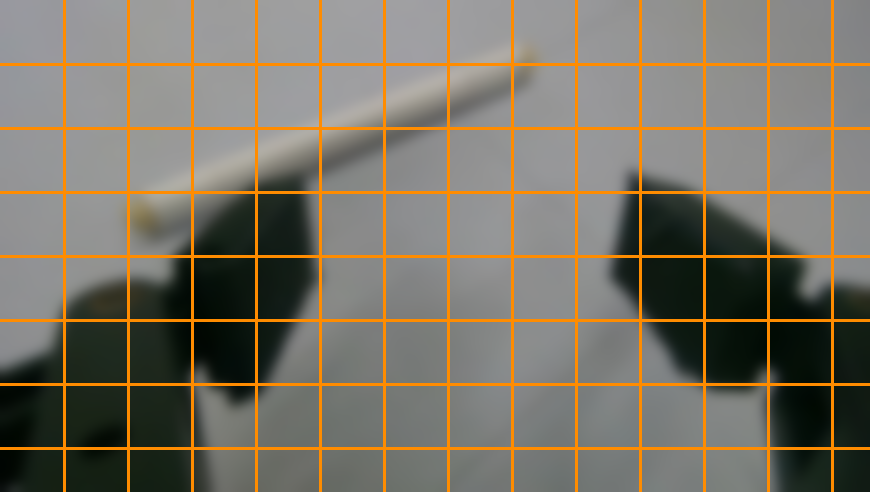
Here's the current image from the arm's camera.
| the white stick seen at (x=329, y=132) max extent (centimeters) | 14.7 |
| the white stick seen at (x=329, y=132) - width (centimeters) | 1.2 |
